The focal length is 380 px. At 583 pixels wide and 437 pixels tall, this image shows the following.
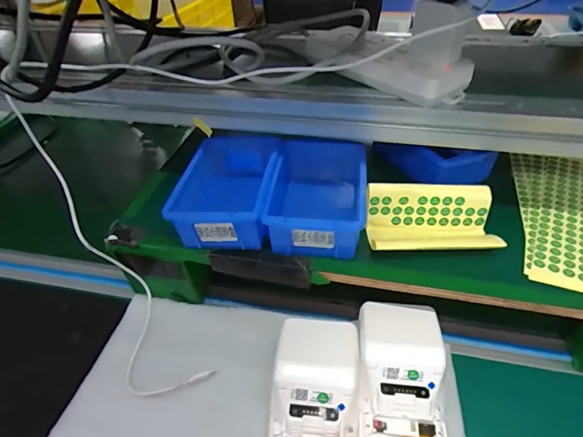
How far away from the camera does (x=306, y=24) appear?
0.52 m

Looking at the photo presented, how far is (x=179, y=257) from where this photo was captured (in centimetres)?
40.6

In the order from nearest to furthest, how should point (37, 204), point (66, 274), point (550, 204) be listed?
point (550, 204) < point (66, 274) < point (37, 204)

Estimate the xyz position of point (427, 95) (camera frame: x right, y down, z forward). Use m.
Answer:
(0.131, -0.118, 0.365)

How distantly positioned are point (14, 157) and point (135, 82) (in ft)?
1.66

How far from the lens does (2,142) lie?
0.83 m

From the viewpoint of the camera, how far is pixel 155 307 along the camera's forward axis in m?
0.47

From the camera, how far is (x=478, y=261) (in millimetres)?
372

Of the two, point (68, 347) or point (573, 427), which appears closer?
point (573, 427)

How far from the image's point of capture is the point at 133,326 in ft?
1.47

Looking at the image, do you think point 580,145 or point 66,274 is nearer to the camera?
point 580,145

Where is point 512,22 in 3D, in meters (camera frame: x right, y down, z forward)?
(0.473, -0.420, 0.810)

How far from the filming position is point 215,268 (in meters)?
0.40

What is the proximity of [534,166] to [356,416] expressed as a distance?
37.2cm

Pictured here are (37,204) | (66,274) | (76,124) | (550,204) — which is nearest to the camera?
(550,204)

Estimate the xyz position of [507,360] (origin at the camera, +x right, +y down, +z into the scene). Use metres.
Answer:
(0.232, 0.153, 0.407)

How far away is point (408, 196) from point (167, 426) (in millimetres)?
337

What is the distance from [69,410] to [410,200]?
1.324 ft

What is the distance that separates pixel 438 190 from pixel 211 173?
0.26m

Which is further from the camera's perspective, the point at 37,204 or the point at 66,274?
the point at 37,204

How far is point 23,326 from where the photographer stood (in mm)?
468

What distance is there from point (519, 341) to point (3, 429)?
0.55 metres

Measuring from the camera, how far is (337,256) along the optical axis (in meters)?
0.37
